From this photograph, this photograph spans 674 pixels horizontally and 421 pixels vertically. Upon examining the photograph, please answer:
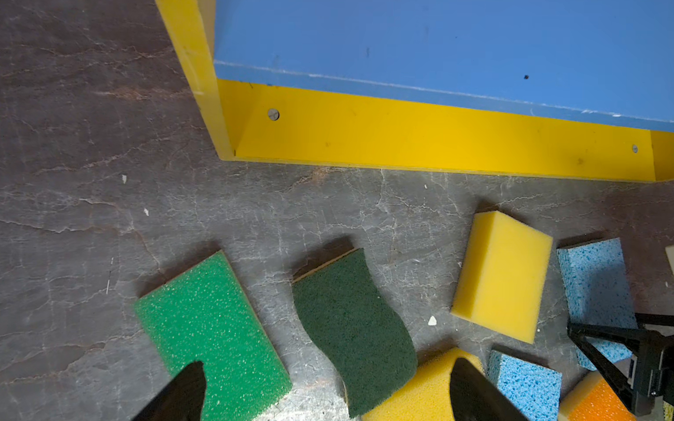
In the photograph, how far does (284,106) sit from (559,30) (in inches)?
7.38

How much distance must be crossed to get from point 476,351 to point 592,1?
0.271m

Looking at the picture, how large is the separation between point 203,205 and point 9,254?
0.132m

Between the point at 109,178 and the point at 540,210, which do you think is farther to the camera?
the point at 540,210

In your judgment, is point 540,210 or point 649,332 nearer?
point 649,332

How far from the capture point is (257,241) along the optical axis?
9.78 inches

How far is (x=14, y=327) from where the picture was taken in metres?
0.199

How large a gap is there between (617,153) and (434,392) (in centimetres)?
33.7

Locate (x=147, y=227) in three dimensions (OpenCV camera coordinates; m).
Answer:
(-0.148, 0.012, 0.227)

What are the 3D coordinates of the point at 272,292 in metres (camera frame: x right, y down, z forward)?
(-0.055, 0.064, 0.249)

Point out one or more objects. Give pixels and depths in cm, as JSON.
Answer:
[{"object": "dark wavy sponge", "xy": [351, 324], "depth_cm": 23.9}, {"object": "green sponge", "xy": [210, 334], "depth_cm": 21.5}]

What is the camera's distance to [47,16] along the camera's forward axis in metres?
0.219

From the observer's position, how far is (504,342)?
0.308 metres

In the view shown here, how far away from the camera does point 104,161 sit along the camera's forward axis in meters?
0.222

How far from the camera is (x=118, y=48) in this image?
23.1 centimetres

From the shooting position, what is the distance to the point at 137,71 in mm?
234

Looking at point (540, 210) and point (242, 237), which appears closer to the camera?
point (242, 237)

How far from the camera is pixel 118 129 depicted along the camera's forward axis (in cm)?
22.7
